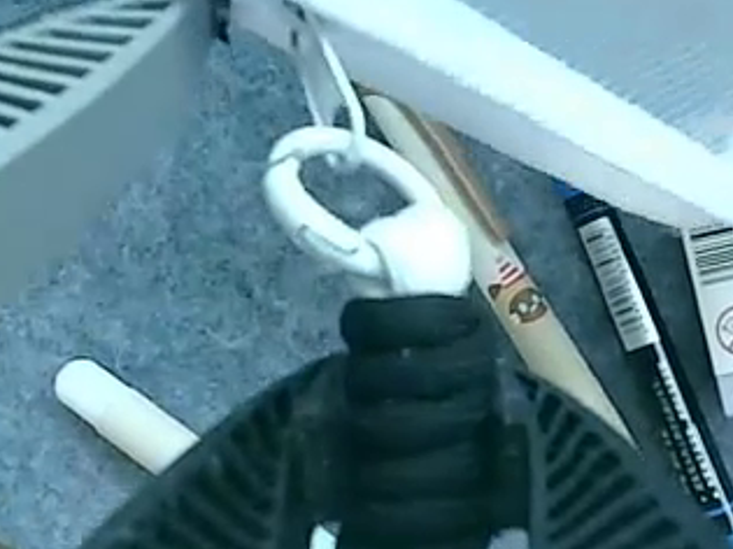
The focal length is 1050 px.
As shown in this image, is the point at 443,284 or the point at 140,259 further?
the point at 140,259

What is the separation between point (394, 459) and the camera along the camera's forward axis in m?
0.117

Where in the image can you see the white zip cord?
(350,203)

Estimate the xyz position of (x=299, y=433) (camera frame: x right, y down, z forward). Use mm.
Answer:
(-7, 17, 114)

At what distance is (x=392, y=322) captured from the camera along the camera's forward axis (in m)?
0.120

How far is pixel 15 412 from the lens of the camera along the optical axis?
265 mm

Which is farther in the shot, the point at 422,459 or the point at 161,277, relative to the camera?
the point at 161,277

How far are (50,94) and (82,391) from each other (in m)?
0.145

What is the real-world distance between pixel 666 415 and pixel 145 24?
13.8 cm

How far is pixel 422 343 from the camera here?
119 millimetres

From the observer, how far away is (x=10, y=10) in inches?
10.64

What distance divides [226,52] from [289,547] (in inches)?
6.81

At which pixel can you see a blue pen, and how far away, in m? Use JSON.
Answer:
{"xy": [652, 357], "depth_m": 0.216}

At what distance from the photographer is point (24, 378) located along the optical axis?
0.869 ft

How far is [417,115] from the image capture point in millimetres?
235

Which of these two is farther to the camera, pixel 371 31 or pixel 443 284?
pixel 371 31

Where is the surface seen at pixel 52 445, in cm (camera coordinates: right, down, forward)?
(-7.3, 4.0, 26.2)

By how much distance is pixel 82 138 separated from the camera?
0.116 m

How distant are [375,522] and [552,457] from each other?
21 mm

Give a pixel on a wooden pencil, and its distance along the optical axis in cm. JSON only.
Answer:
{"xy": [489, 273], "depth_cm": 22.8}
